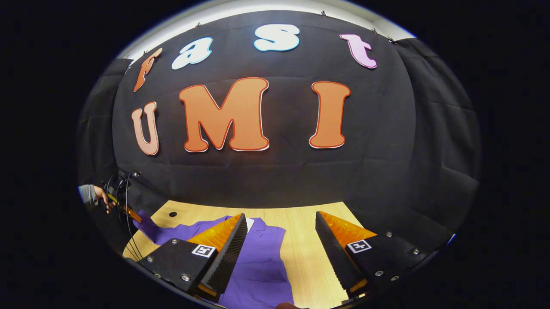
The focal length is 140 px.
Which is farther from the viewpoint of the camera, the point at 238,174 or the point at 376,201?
the point at 376,201

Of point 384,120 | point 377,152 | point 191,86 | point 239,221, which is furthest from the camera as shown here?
point 377,152

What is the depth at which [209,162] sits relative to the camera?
0.539m

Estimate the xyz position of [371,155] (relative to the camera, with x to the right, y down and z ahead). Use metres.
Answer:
(0.494, -0.025, 0.584)

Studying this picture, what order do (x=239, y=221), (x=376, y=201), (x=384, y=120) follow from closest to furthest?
(x=239, y=221)
(x=384, y=120)
(x=376, y=201)

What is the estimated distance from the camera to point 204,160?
533mm

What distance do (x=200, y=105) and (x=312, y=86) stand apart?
418 mm

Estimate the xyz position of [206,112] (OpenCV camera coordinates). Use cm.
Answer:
(-25.2, -19.6, 43.3)

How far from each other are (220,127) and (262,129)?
0.517 feet

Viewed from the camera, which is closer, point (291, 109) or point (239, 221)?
point (239, 221)

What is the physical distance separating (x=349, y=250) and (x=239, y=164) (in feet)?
1.750

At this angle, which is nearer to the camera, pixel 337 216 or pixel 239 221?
pixel 239 221

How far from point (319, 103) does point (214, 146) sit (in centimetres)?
44.8

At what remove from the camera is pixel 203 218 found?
0.579 meters

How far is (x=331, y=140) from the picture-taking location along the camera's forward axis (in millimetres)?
537

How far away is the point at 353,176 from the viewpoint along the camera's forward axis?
63.7cm

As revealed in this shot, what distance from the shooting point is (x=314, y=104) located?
0.465 meters

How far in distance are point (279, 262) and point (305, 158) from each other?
473mm

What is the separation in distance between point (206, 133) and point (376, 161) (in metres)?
0.826

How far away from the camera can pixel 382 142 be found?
21.77 inches

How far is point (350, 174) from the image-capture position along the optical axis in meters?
0.629

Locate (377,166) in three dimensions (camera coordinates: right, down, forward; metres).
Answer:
(0.568, 0.046, 0.613)

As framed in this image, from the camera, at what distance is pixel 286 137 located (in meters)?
0.517
